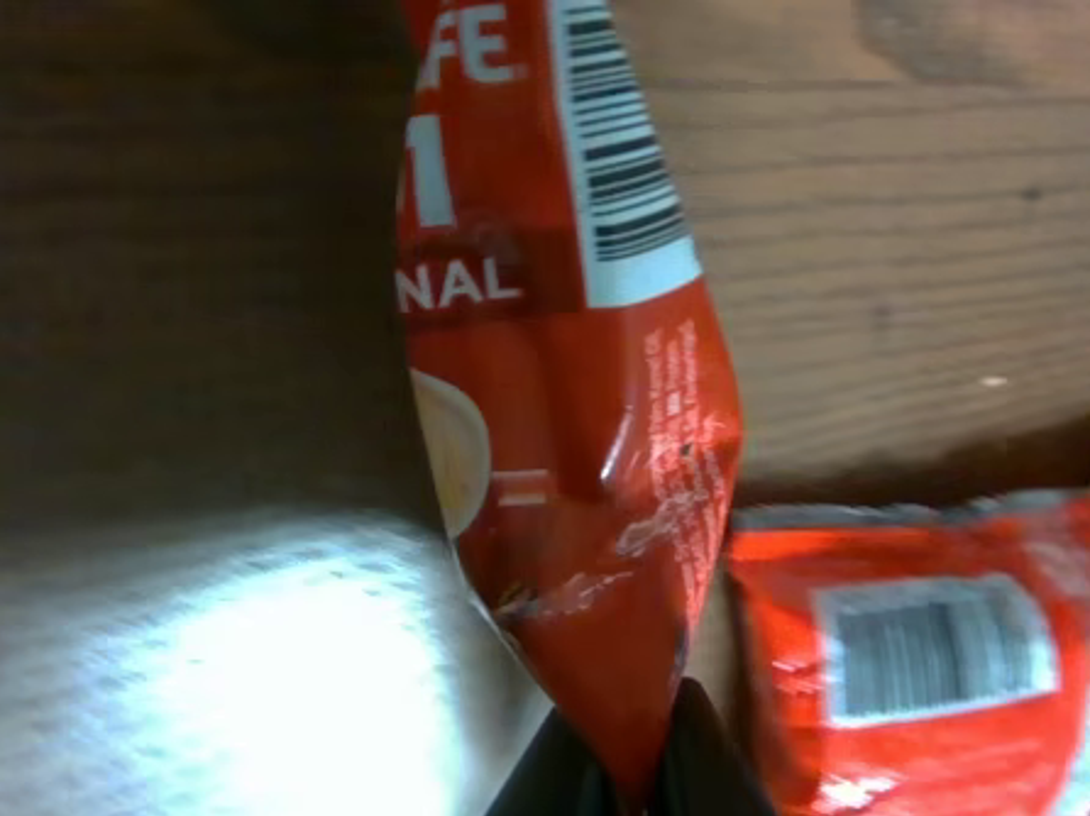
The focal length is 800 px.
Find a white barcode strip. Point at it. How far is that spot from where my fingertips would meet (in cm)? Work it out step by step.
Where the fingertips would meet: at (614, 721), depth ≈ 9.5 cm
White barcode strip: at (939, 646), depth ≈ 12.8 cm
Ahead = object depth − fingertip depth = 12.8 − 9.5 = 3.3 cm
Right of the fingertips ≈ 5.2 cm
Down from the fingertips ≈ 0.0 cm
Distance = √(ahead² + right² + down²) = √(3.3² + 5.2² + 0.0²) = 6.2 cm
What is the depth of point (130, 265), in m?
0.078
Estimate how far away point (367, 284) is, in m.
0.090
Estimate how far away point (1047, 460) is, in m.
0.178
